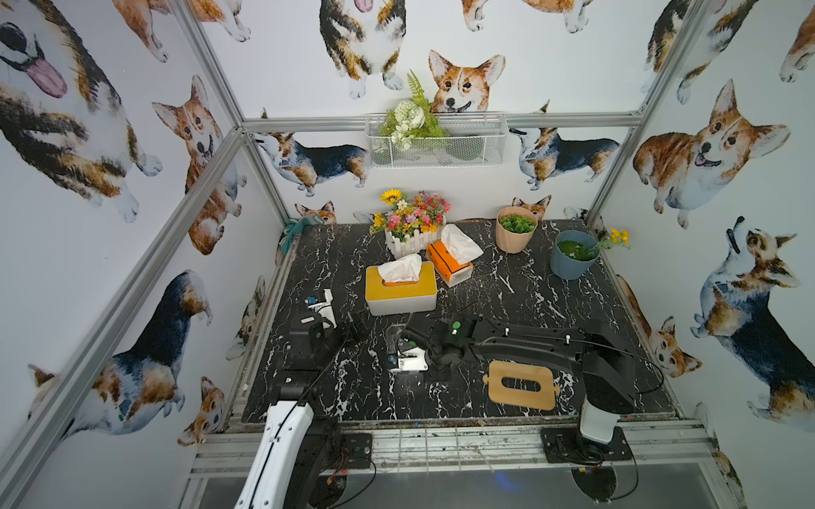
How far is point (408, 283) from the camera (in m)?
0.967
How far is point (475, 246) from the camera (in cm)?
102.8
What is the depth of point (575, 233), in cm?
105.5
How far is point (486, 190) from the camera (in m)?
1.175
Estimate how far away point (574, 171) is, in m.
1.113
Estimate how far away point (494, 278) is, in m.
1.075
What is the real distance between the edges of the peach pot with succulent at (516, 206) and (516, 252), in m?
0.164
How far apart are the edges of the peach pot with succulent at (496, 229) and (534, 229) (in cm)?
12.5
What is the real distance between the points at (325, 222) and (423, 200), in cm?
44.7
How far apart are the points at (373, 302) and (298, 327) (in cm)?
35.1
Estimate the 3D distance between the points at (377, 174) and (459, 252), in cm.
40.1
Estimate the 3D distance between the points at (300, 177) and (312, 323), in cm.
68.4
